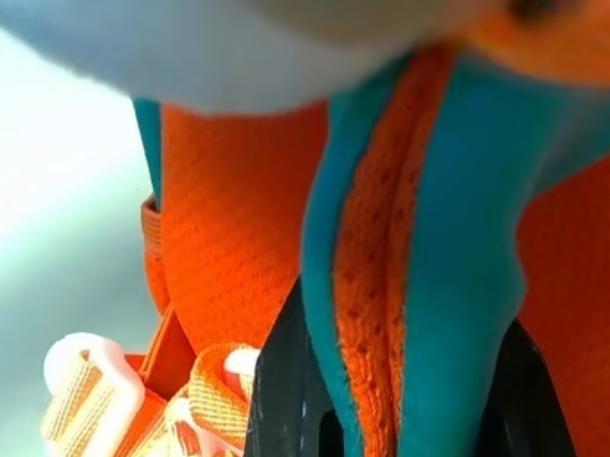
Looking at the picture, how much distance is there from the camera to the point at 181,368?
15.0 cm

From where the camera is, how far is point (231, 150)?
0.11 m

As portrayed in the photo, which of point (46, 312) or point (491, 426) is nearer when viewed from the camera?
point (491, 426)

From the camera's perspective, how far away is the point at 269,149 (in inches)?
4.28

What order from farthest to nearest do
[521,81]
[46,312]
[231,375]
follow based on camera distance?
[46,312] > [231,375] > [521,81]

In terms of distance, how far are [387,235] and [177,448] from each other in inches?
3.63

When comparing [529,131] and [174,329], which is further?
[174,329]

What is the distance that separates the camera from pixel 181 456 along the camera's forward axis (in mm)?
131

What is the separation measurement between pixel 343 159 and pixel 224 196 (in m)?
0.06

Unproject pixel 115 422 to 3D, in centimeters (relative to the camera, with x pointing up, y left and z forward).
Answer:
(-4.6, 4.5, 13.9)

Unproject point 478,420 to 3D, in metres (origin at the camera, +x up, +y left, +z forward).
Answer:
(-0.025, -0.023, 0.074)

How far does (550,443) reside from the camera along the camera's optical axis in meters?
0.07

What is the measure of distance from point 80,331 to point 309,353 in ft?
0.76

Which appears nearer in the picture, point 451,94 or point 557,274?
point 451,94

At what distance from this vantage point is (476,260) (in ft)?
0.21

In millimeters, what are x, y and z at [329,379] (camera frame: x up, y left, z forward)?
(-19, -3, 73)

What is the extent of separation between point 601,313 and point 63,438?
12.2 centimetres

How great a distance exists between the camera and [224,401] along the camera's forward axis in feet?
0.37

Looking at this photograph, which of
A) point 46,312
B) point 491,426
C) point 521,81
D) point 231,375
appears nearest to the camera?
point 521,81

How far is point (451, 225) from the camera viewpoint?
0.202ft

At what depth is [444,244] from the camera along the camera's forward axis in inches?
2.46

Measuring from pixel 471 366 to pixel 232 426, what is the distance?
0.06 meters
